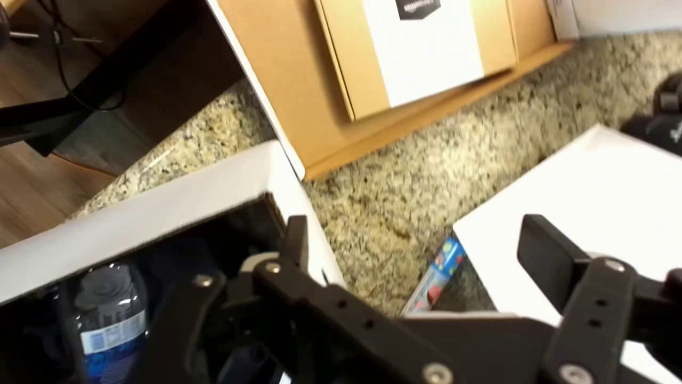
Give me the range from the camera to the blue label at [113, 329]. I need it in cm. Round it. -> 34 cm
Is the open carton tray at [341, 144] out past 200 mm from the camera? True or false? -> true
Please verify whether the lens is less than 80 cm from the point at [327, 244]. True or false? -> true
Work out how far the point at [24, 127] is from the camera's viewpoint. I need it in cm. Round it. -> 84 cm
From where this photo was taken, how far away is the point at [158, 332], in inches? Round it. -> 3 in
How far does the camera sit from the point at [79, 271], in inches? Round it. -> 11 in
